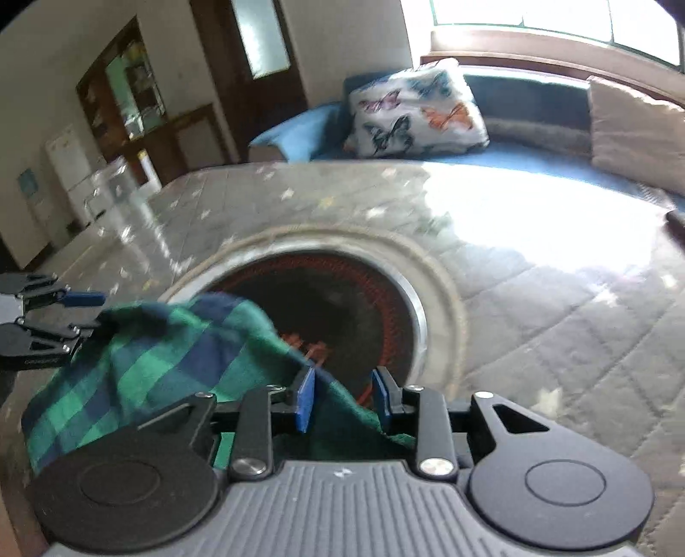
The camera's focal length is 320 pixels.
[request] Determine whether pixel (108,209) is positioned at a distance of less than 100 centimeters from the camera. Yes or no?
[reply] yes
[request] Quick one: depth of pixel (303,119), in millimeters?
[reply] 1434 millimeters
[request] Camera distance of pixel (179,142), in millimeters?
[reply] 2631 millimeters
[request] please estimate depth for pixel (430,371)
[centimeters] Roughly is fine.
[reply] 19 centimeters
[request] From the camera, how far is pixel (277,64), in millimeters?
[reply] 2022 millimeters
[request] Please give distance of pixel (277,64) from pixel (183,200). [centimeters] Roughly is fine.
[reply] 225 centimeters
